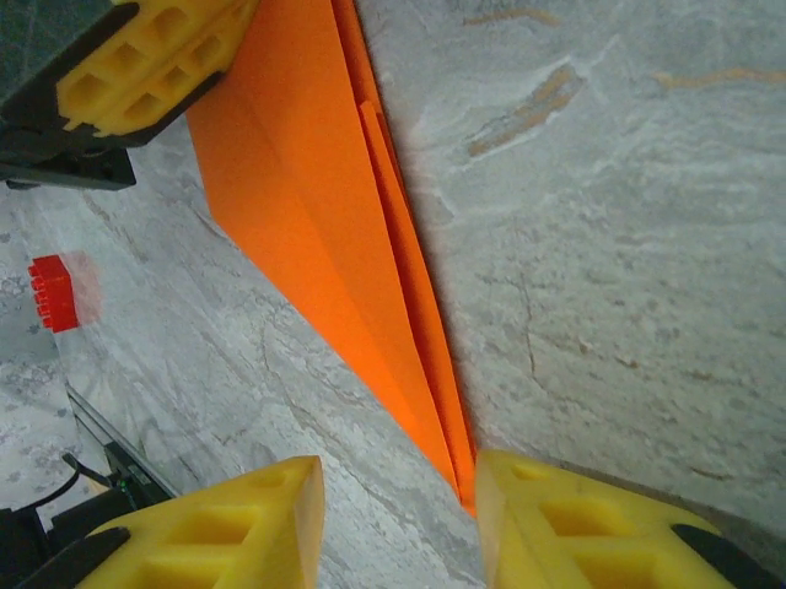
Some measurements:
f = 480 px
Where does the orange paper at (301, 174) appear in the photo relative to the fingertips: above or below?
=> above
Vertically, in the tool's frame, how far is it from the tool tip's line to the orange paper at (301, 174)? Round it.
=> up 2 in
